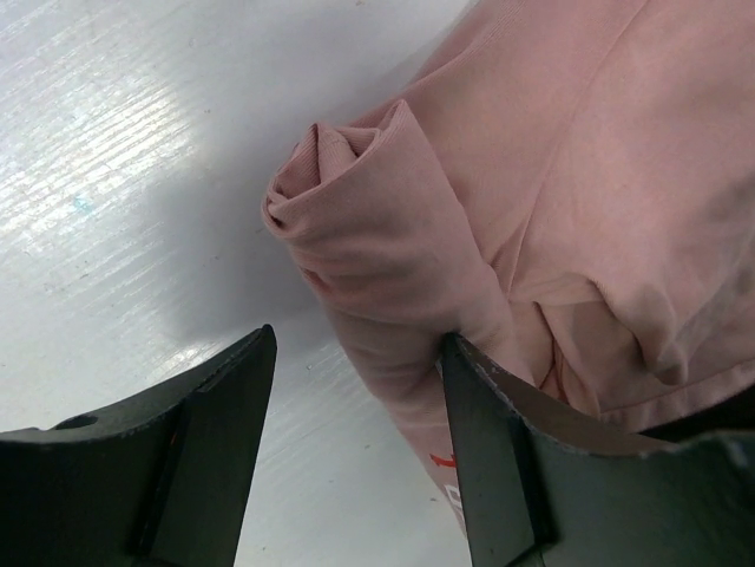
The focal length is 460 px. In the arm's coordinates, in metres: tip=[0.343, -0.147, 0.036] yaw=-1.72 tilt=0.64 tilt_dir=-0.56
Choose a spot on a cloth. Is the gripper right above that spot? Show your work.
Cloth: at (546, 203)
Where the gripper would land: (357, 341)
Offset right in the picture ~ 0.074 m
Offset up in the picture ~ 0.040 m
Picture right, in the arm's axes = (cos(yaw), sin(yaw)) = (cos(-1.72), sin(-1.72)) = (-0.149, -0.989)
Picture up, in the arm's axes = (-sin(yaw), cos(yaw)) = (0.989, -0.149)
Move = offset right * picture right + offset up * picture up = 0.074 * (-0.149, -0.989) + 0.040 * (0.989, -0.149) = (0.029, -0.079) m
Goal = tip + move = (0.343, -0.147) + (0.029, -0.079) = (0.372, -0.226) m
Distance to move = sqrt(0.029**2 + (-0.079)**2) = 0.084 m
Lined up (within 0.02 m)? 0.084 >= 0.02, so no
